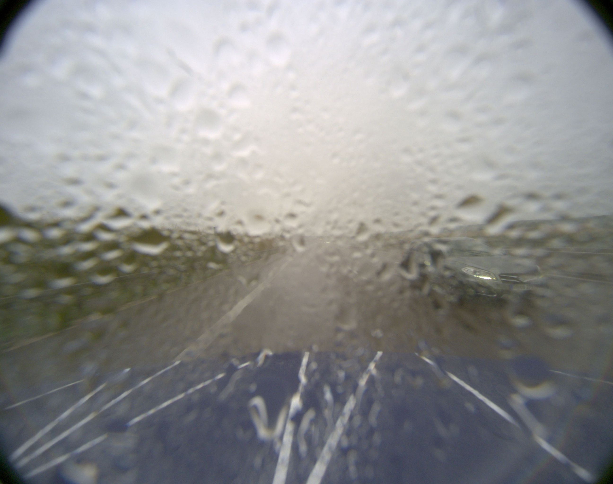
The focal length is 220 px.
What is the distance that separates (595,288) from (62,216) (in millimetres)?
21920

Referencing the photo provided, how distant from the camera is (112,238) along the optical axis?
482 inches

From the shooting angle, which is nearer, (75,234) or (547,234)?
(75,234)

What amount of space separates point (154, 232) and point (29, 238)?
821 centimetres

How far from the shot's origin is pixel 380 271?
10.5m

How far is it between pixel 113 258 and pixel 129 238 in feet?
10.3

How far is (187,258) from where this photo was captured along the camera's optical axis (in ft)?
49.6

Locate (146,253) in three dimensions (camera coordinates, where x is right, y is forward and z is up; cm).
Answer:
(-952, 1268, -55)

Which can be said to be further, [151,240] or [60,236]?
[151,240]

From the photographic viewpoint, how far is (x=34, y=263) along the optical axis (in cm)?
759

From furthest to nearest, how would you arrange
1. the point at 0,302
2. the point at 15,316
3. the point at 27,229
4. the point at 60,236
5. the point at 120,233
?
the point at 120,233, the point at 60,236, the point at 27,229, the point at 0,302, the point at 15,316

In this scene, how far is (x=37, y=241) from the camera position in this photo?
8750 mm

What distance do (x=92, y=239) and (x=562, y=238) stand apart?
46.0 meters

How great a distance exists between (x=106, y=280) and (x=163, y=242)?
736 cm

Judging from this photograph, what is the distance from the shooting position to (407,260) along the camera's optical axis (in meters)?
8.05

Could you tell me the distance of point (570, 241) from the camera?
23595 mm

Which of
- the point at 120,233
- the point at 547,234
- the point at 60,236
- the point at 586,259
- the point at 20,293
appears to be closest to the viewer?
the point at 20,293

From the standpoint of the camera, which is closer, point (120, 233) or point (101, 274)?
point (101, 274)

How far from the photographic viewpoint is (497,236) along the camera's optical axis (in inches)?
1450

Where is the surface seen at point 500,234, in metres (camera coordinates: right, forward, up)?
(33.23, 37.08, 1.73)

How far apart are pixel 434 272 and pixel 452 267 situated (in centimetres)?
56

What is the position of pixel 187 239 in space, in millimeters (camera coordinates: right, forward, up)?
(-11031, 19721, 488)

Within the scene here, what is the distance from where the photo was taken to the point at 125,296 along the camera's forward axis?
833 cm
